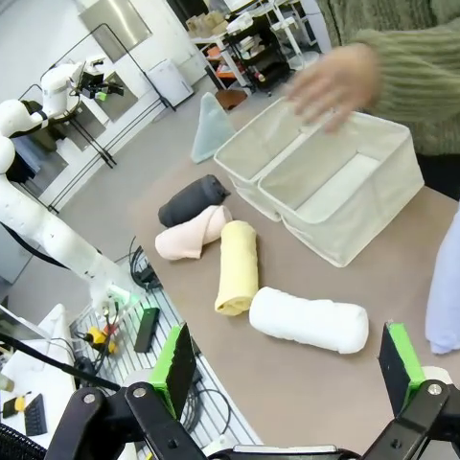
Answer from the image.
* **width across the white terry roll located at (334,326):** 7.5cm
* **estimated depth of the white terry roll located at (334,326):** 54.5cm
* **the pale pink terry roll located at (181,241) distance to camera:** 86.3cm
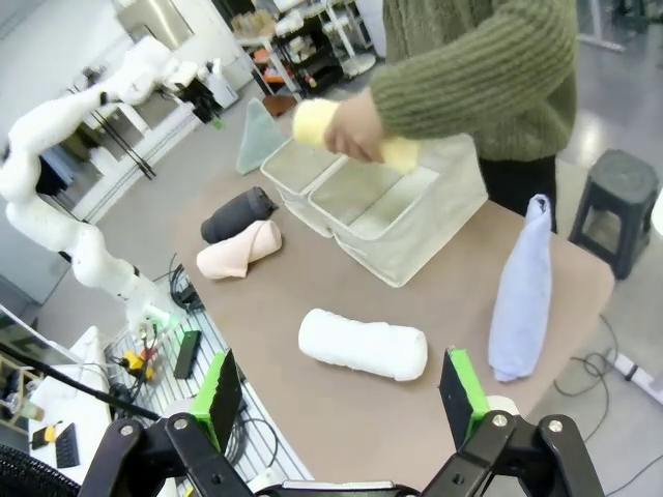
* **width across the white roll located at (383,349):** 7.5cm
* **estimated depth of the grey stool:** 107.0cm
* **the towel located at (519,326) distance to camera:** 48.0cm
